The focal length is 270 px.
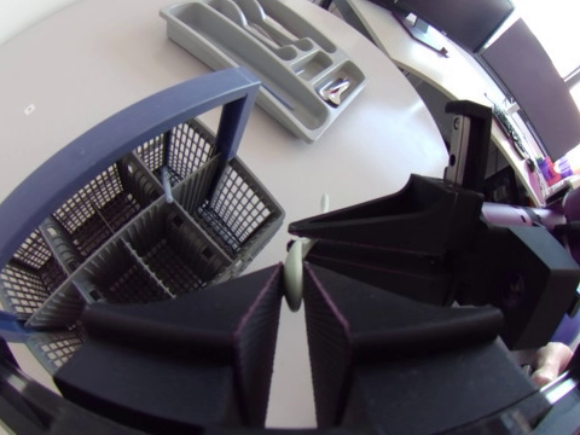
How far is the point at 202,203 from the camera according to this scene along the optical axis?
290 mm

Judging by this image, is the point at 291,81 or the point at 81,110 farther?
the point at 291,81

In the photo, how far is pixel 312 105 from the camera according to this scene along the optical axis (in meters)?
0.431

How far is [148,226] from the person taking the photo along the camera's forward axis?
0.659ft

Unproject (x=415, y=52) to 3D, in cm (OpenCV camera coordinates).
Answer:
(49.6, -64.1, 85.5)

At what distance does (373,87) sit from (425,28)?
0.917m

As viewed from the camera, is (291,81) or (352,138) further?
(352,138)

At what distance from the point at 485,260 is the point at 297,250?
9.6 centimetres

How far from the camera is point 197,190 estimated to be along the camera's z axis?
0.775ft

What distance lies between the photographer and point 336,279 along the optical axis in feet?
0.267

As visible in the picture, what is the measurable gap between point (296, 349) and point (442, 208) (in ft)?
0.846

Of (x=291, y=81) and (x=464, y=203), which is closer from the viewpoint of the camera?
(x=464, y=203)

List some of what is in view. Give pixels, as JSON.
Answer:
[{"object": "pale green plastic utensil", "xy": [294, 268]}]

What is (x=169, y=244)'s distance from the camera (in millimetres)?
270

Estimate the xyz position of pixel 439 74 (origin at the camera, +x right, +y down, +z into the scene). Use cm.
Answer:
(60.8, -56.9, 87.9)

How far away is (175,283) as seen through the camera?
27.0 centimetres

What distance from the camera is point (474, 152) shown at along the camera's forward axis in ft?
0.380

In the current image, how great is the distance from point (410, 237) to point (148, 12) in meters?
0.611
